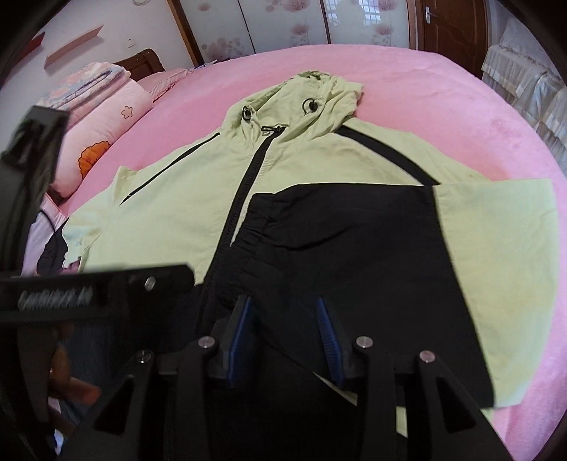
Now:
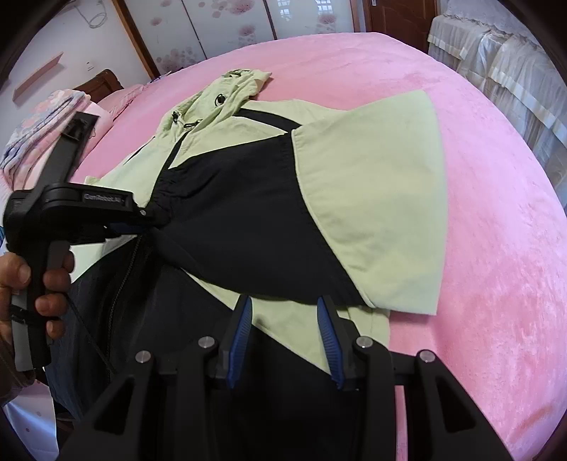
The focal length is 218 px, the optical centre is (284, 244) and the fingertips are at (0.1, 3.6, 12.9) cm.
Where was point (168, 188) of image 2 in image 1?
[265, 229]
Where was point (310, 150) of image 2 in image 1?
[457, 221]
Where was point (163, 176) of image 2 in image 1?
[253, 204]
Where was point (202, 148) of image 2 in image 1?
[297, 167]
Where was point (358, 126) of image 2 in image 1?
[499, 206]
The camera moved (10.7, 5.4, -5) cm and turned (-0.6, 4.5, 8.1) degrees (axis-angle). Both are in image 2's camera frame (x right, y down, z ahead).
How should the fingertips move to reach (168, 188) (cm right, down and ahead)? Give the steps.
In image 1: (265, 229)
Lens distortion: too large to triangulate
Depth ~ 22.4 cm
Right of the camera ~ -13.6 cm
Down from the camera ~ -6.6 cm
From the fingertips = (right, down, depth) - fingertips = (-13.6, -6.6, 22.4) - (0.1, 3.6, 12.9) = (-13.7, -10.2, 9.5) cm
Would the fingertips close on that exact spot? no
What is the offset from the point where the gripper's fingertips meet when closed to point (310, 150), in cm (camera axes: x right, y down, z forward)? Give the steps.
In image 1: (457, 221)
Lens distortion: too large to triangulate
Depth ~ 21.1 cm
Right of the camera ~ 2.8 cm
Down from the camera ~ -9.8 cm
From the fingertips = (right, down, depth) - fingertips = (2.8, -9.8, 21.1) - (0.1, 3.6, 12.9) = (2.7, -13.4, 8.2) cm
Would the fingertips close on that exact spot? no
